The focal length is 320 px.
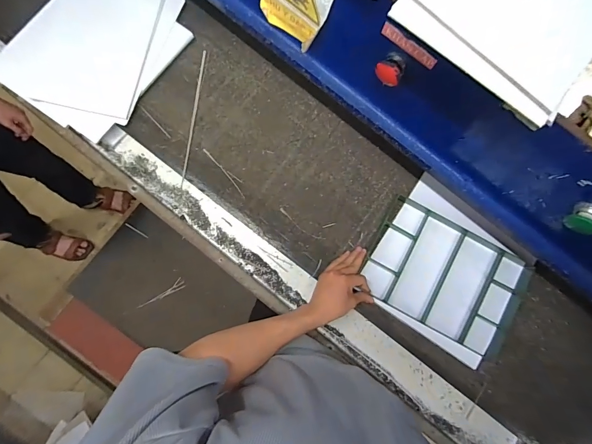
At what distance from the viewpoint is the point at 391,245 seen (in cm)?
65.9

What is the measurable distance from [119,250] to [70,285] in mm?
256

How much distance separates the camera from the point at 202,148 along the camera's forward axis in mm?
666

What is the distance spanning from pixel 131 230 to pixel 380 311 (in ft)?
4.02

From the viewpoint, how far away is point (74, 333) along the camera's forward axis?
1.45 meters

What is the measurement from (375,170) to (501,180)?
236 mm

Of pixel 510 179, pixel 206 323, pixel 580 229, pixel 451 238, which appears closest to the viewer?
pixel 580 229

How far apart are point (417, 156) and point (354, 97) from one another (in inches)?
5.87

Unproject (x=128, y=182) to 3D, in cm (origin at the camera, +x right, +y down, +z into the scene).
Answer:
(-34.0, -7.9, 65.4)

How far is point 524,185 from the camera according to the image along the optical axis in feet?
1.57

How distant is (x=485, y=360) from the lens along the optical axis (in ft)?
2.08

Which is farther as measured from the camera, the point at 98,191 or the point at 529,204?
the point at 98,191

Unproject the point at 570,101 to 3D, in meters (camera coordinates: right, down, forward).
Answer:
(0.318, -0.140, 0.374)

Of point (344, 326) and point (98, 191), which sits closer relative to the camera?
point (344, 326)

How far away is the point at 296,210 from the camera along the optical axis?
65.7 centimetres

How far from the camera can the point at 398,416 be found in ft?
1.40

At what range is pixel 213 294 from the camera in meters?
1.50

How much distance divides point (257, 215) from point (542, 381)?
66.4cm

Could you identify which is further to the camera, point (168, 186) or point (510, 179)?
point (168, 186)

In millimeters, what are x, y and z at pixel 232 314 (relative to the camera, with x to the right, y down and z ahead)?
(-297, 435, 1517)

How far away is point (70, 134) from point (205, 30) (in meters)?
0.35

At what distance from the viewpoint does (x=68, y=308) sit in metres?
1.45

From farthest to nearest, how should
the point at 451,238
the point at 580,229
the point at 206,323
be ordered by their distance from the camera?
the point at 206,323 → the point at 451,238 → the point at 580,229
